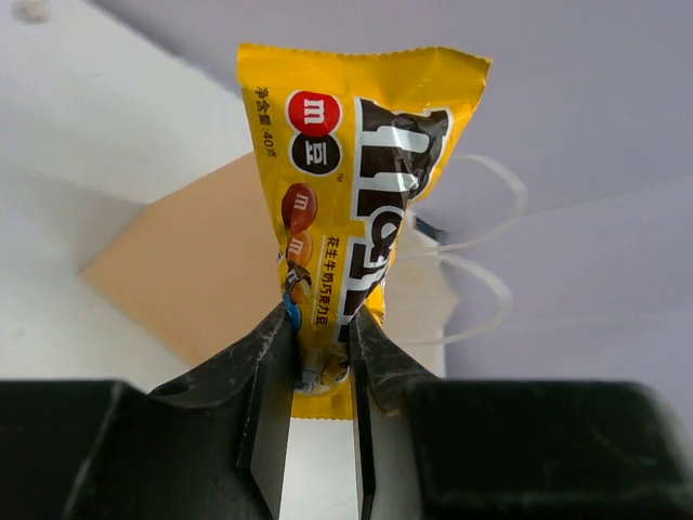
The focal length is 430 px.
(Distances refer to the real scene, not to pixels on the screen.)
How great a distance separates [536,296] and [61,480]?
3.171 ft

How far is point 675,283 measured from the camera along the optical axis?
74.8 centimetres

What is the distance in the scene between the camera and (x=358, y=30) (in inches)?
19.91

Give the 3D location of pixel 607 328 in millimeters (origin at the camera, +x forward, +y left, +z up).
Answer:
(796, -510, -122)

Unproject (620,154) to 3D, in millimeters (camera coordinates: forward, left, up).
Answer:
(724, -487, 189)

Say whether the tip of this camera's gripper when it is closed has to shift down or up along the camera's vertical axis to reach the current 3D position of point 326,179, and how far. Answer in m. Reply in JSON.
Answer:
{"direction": "up", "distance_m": 0.038}

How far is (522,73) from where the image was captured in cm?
56.2

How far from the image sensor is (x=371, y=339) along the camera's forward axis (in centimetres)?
10.6

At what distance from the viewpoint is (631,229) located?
81.2cm

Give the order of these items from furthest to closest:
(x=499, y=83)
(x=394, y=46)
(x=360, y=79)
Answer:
(x=499, y=83) > (x=394, y=46) > (x=360, y=79)

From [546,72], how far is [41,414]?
66.2cm

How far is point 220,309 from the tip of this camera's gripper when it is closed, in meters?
0.228

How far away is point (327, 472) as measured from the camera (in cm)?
59.7

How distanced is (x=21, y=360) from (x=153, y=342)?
11.5 centimetres

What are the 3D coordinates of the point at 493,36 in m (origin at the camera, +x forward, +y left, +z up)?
(0.508, -0.187, 0.275)

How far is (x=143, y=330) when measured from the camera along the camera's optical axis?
0.436m

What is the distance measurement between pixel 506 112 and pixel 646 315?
46.3 centimetres

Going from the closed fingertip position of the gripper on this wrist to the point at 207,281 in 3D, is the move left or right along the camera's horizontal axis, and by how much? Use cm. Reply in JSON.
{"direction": "left", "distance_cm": 10.0}

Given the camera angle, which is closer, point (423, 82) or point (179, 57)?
point (423, 82)

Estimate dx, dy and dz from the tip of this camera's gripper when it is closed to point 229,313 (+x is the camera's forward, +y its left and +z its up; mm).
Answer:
(205, 86, -24)

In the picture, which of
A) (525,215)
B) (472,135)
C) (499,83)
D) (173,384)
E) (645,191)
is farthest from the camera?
(525,215)

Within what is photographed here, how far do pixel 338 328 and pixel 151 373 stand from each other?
37.5 centimetres

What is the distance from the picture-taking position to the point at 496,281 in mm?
955

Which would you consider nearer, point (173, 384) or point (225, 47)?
point (173, 384)

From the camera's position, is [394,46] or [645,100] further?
[645,100]

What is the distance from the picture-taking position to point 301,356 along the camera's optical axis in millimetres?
131

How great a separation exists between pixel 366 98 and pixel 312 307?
58 millimetres
